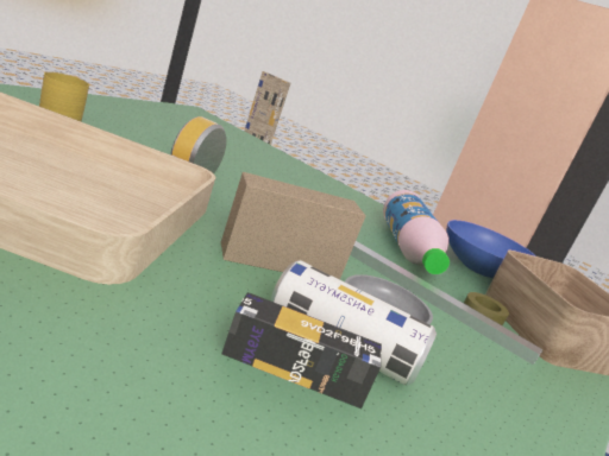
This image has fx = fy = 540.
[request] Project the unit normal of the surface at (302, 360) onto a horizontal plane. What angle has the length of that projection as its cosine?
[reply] 0 deg
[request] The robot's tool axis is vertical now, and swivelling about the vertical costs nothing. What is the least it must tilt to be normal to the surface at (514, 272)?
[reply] 90 deg
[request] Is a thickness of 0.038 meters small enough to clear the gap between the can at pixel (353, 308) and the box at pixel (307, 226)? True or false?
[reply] true
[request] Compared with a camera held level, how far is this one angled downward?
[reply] 20 deg
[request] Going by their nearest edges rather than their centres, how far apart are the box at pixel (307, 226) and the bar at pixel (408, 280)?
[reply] 0.061 meters
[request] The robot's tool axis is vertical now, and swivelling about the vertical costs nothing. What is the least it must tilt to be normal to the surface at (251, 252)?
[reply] 90 deg
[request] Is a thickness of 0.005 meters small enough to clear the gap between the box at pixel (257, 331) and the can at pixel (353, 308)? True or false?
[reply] true
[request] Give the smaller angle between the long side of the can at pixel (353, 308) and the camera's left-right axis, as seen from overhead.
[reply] 23 deg
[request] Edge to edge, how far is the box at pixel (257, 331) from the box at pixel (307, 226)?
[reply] 0.126 meters
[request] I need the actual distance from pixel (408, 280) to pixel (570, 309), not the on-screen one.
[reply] 0.171 meters
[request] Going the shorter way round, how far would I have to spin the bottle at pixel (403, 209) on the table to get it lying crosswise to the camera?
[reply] 87 deg
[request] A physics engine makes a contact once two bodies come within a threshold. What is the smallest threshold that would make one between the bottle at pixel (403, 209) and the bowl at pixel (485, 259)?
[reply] 0.019 meters
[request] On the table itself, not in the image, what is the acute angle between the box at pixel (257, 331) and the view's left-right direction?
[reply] 9 deg
